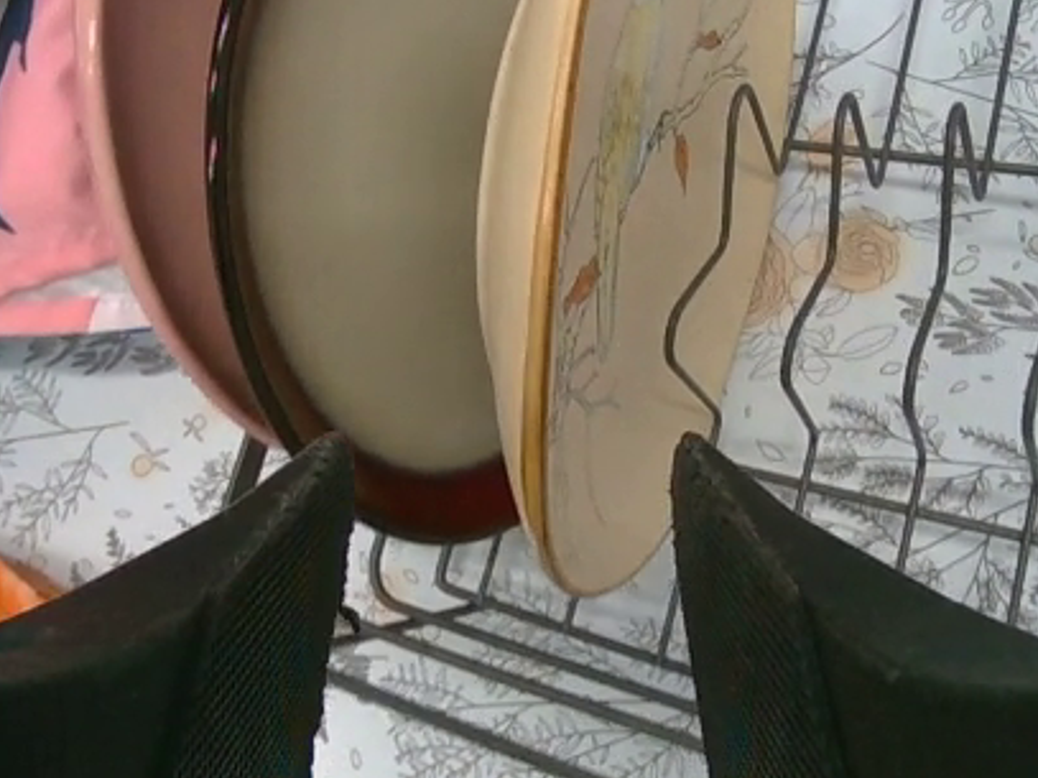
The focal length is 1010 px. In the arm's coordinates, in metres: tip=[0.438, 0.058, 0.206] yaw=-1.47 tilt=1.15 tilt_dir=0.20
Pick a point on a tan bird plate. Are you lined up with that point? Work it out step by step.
Tan bird plate: pixel (656, 8)
Where the gripper would land if lowered straight down: (552, 480)
Gap right in the picture ≈ 0.019 m
Gap up in the picture ≈ 0.115 m
Picture right, in the arm's axes = (cos(yaw), sin(yaw)) = (cos(-1.47), sin(-1.47)) = (0.101, -0.995)
Picture up, in the arm's axes = (-sin(yaw), cos(yaw)) = (0.995, 0.101)
Move = gap right * picture right + gap up * picture up = 0.019 * (0.101, -0.995) + 0.115 * (0.995, 0.101) = (0.116, -0.007) m
New position = tip + move = (0.438, 0.058) + (0.116, -0.007) = (0.554, 0.051) m
Length of the move = sqrt(0.116^2 + (-0.007)^2) = 0.116 m
Lined up (within 0.02 m)? 0.116 >= 0.02, so no
